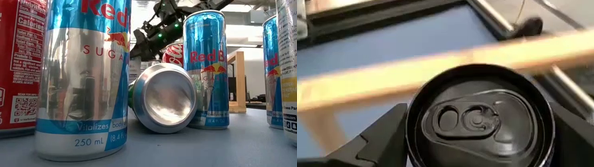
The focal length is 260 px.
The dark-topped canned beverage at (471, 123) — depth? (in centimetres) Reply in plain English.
The dark-topped canned beverage at (471, 123) sits about 8.8 cm away.
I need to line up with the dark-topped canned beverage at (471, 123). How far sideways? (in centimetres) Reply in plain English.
Something like 0.3 cm to the left.
